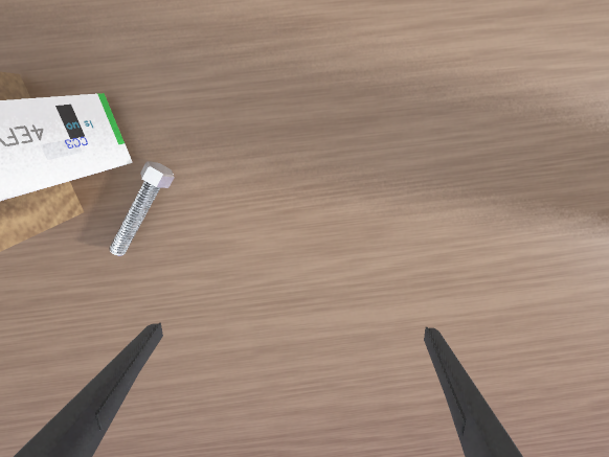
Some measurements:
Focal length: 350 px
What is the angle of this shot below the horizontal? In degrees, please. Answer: 71
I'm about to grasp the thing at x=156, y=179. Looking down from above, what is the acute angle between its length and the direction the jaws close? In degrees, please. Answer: 58
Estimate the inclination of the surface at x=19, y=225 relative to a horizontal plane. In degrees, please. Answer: 90
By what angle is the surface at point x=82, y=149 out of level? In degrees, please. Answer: 67
